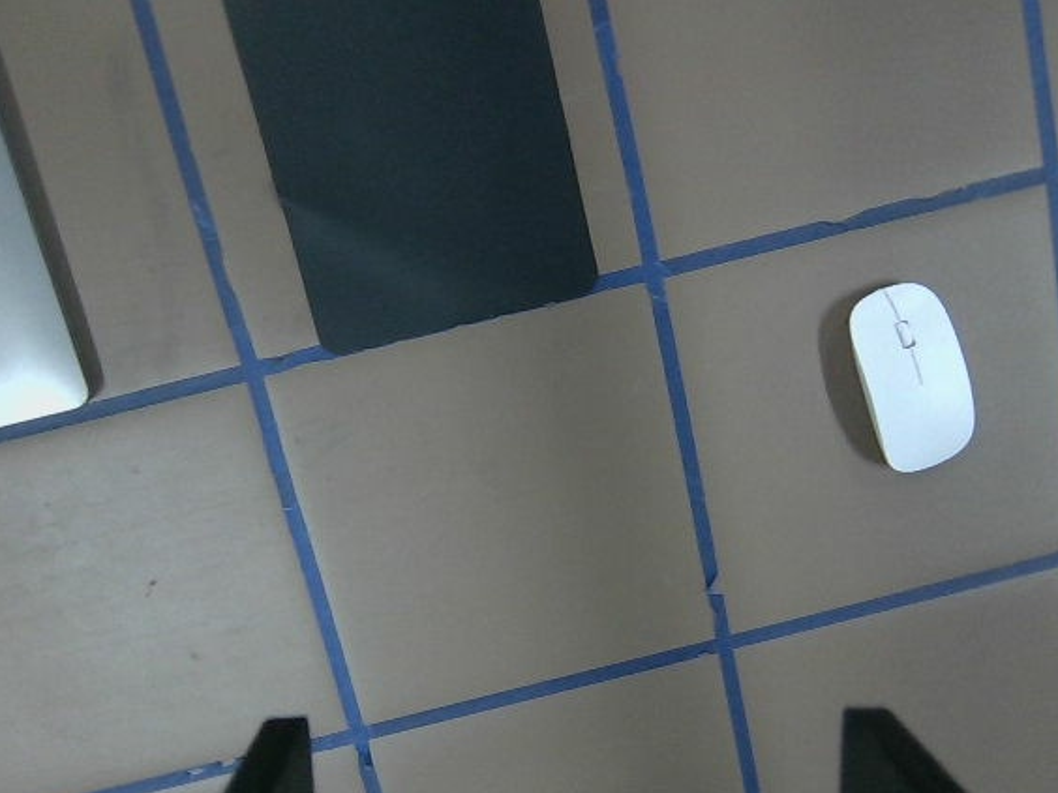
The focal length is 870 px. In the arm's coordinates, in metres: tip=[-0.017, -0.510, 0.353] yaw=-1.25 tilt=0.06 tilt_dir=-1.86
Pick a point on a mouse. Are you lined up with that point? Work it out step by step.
Mouse: pixel (908, 357)
Going straight down, the gripper lands at: (500, 429)
Error right in the image ≈ 0.236 m
Error up in the image ≈ 0.037 m
Image right, in the arm's axes = (cos(yaw), sin(yaw)) = (cos(-1.25), sin(-1.25)) = (0.315, -0.949)
Image up, in the arm's axes = (-sin(yaw), cos(yaw)) = (0.949, 0.315)
Move = error right · image right + error up · image up = 0.236 · (0.315, -0.949) + 0.037 · (0.949, 0.315) = (0.109, -0.212) m
Goal = tip + move = (-0.017, -0.510) + (0.109, -0.212) = (0.092, -0.722) m
Distance to move = √(0.109² + (-0.212)²) = 0.238 m
Lined up (within 0.02 m)? 0.238 ≥ 0.02, so no
